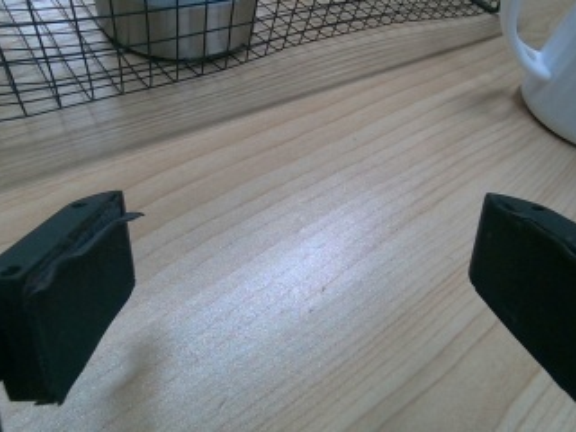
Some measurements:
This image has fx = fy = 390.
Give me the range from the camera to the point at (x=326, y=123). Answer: about 7.6 inches
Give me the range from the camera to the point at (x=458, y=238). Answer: about 6.4 inches
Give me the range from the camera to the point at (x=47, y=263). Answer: about 2.6 inches
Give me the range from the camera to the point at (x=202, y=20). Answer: about 7.2 inches
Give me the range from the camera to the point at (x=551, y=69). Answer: about 8.3 inches
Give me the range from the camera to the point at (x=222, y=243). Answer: about 5.6 inches
